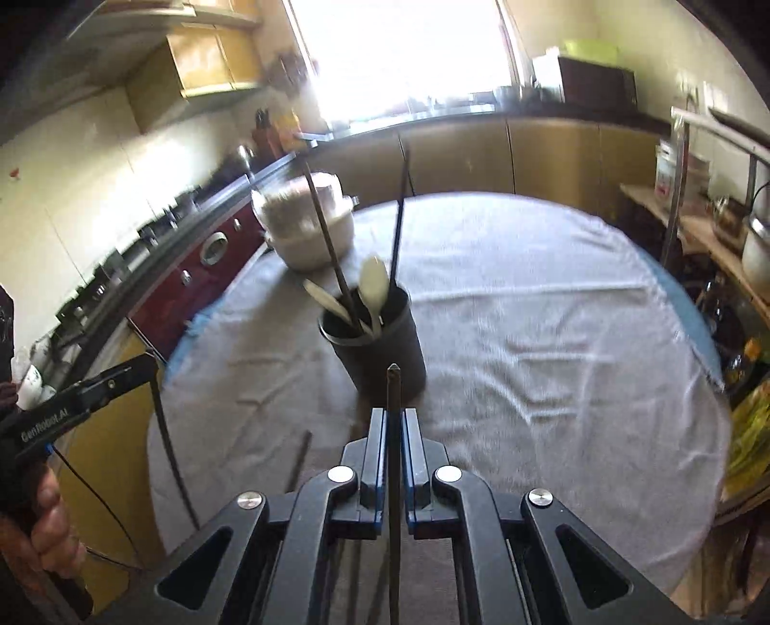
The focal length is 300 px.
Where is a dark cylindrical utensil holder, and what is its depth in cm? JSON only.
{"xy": [367, 359], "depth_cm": 24.1}
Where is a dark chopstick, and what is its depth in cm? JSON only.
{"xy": [349, 305], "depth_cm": 27.4}
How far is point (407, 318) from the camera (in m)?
0.239
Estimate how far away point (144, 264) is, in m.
0.450
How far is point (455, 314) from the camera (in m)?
0.364
